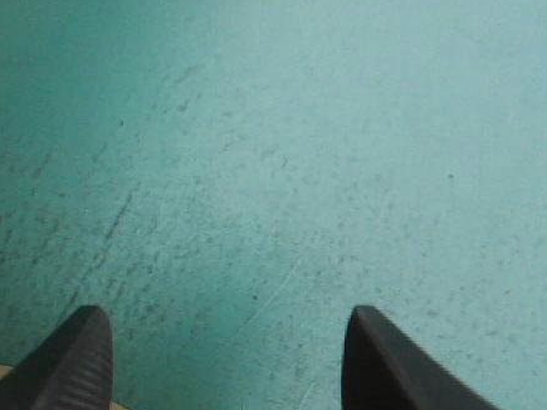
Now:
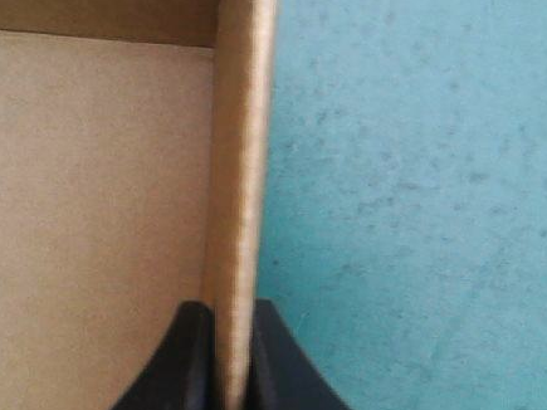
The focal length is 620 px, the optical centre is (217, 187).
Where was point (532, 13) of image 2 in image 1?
[456, 248]
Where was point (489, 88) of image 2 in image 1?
[430, 285]
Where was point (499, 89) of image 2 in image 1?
[435, 287]
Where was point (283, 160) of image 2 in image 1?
[310, 305]
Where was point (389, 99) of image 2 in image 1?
[374, 281]
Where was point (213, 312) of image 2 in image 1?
on the gripper
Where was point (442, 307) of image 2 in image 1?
out of view
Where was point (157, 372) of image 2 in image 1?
on the gripper
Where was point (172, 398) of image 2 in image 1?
on the gripper
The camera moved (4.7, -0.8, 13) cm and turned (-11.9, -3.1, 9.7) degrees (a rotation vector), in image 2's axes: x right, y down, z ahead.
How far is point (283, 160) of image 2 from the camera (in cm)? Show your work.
In image 1: (310, 305)
Lens distortion: small
With the camera's turn undone = (310, 305) rotated by (11.9, 3.1, -9.7) degrees = (351, 156)
Disparity in x = 351 - 283 = 68 px
Pixels from centre = 351 - 217 = 134 px
Depth = (focal length * move right - pixels from centre * move ahead) / disparity = (620 * 4.7 - 134 * 13) / 68 = (2914 - 1742) / 68 = 1172 / 68 = 17.2 cm
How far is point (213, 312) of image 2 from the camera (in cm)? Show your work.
In image 1: it moves with the camera, so can't triangulate
Depth by eye ≈ 11.3 cm
